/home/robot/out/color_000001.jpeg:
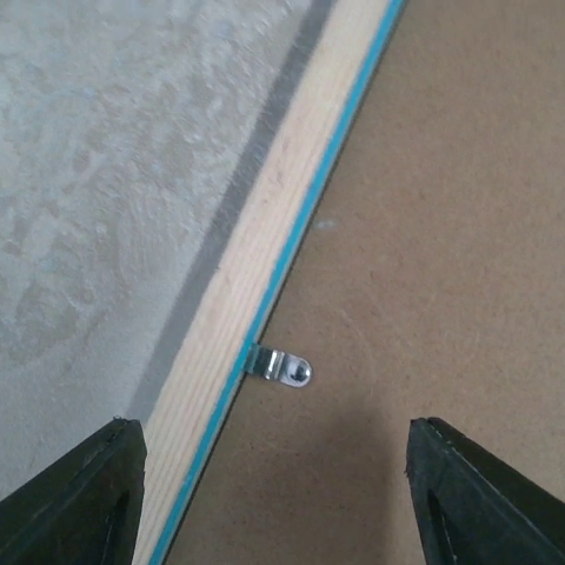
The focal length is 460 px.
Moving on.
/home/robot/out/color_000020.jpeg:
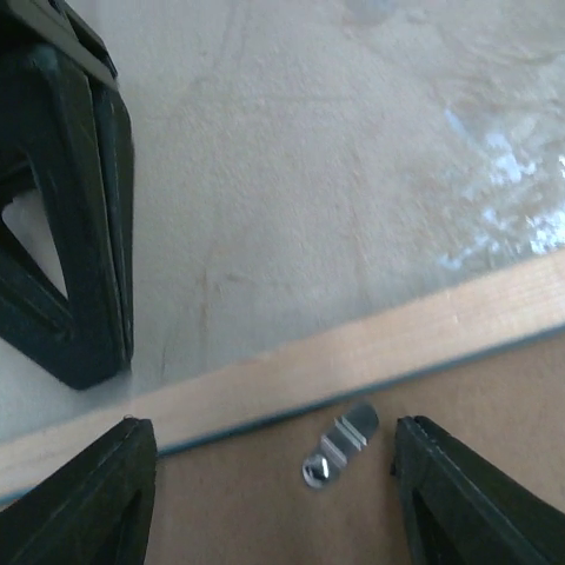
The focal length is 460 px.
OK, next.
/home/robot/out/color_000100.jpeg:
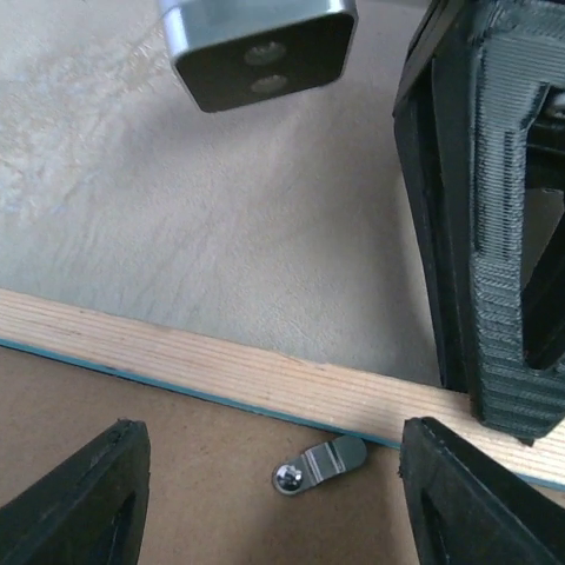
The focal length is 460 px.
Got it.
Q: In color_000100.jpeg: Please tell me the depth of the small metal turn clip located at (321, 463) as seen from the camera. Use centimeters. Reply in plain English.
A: It's roughly 11.1 centimeters from the lens.
